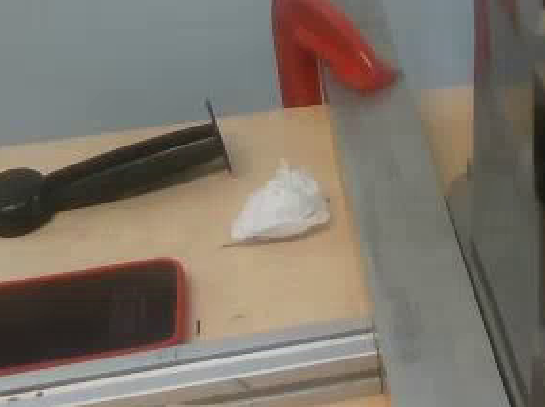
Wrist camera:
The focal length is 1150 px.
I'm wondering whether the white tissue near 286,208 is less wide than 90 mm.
yep

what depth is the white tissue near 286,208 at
approx. 669 mm

